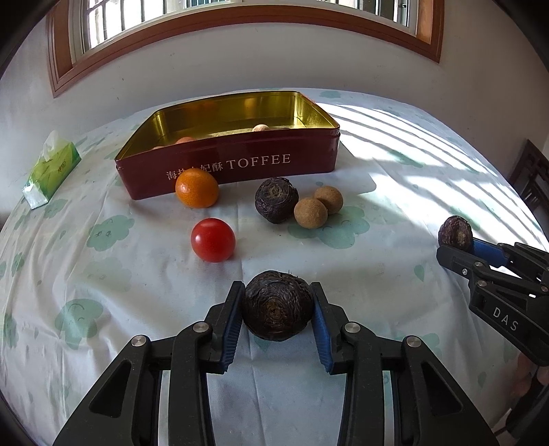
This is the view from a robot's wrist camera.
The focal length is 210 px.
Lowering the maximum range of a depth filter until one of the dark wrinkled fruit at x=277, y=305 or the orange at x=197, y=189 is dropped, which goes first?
the orange
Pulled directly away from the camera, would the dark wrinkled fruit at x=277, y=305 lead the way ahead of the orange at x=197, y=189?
no
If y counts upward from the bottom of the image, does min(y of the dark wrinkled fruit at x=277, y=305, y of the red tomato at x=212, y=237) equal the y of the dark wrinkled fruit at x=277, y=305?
yes
